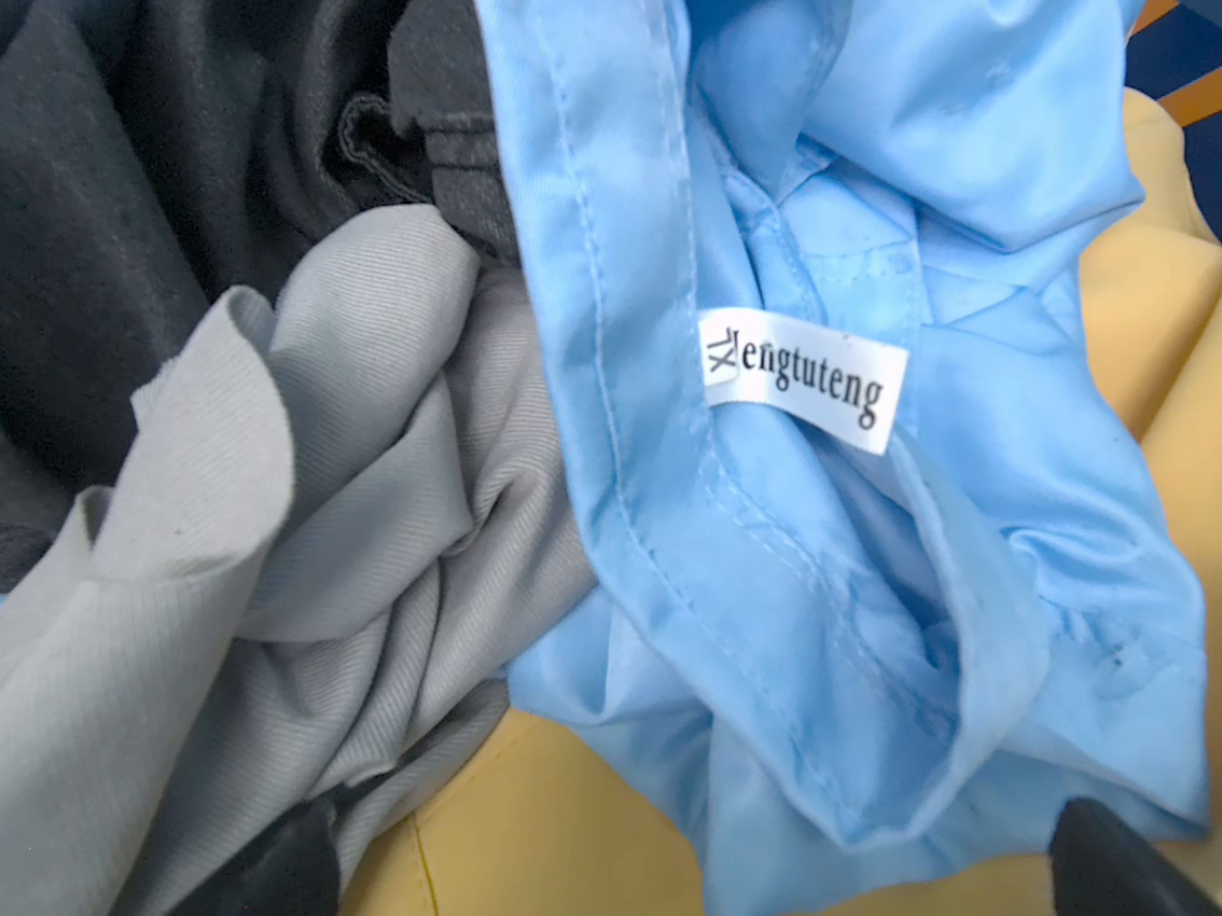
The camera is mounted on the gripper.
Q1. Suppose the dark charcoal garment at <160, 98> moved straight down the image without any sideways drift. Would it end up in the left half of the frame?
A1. yes

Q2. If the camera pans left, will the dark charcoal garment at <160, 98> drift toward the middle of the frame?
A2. yes

